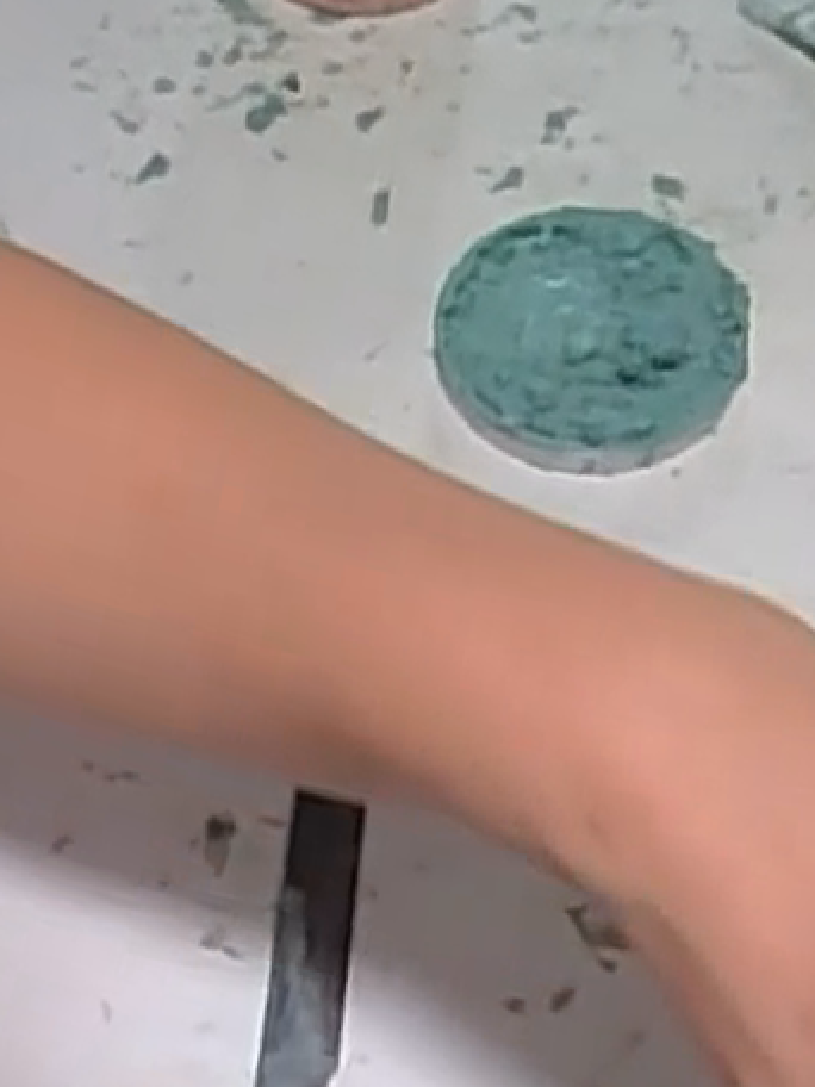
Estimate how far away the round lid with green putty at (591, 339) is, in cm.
50.8
